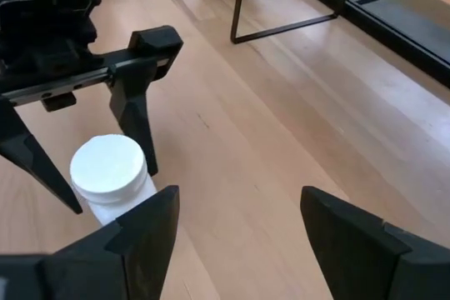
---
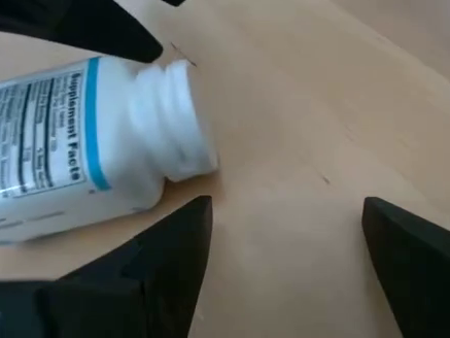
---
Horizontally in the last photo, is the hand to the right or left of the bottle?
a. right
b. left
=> a
